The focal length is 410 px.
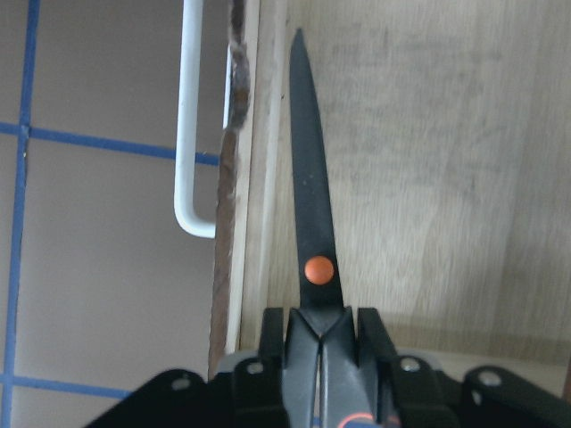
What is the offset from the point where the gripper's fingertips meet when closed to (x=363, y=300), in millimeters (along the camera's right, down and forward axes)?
(38, 0, 116)

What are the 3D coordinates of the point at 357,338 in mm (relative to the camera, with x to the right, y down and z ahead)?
(25, 47, 155)

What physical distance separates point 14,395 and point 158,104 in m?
0.318

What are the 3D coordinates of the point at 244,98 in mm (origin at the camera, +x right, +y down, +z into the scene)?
(-25, -64, 230)

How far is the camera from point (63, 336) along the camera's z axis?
399mm

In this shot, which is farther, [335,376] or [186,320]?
[186,320]

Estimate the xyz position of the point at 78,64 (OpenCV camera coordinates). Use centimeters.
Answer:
(-19.3, -13.6, 37.7)

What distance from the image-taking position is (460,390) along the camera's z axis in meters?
0.110

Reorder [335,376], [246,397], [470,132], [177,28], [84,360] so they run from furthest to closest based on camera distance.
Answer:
[84,360], [177,28], [470,132], [335,376], [246,397]

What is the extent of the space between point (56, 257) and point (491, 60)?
1.304ft

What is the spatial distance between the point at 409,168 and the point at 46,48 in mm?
340

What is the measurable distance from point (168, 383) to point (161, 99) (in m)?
0.325

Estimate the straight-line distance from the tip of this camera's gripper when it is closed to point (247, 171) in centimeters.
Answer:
11.5

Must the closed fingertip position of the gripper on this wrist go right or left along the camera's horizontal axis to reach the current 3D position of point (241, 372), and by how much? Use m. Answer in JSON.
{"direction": "left", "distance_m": 0.025}

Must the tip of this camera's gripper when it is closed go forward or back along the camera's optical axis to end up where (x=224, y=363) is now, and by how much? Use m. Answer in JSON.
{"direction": "back", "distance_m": 0.023}

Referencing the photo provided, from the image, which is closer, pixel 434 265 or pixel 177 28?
pixel 434 265

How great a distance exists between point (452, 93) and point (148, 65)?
10.47 inches

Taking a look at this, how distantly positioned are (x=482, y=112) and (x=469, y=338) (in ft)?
0.489

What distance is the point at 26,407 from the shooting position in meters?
0.405

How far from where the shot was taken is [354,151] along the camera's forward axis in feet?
0.898

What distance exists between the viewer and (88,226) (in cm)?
38.9

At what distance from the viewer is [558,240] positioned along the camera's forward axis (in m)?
0.267

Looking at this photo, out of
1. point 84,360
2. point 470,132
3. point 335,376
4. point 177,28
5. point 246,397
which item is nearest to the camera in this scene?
point 246,397

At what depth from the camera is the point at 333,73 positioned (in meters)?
0.272

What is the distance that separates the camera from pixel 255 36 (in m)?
0.234

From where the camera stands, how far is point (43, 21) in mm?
373
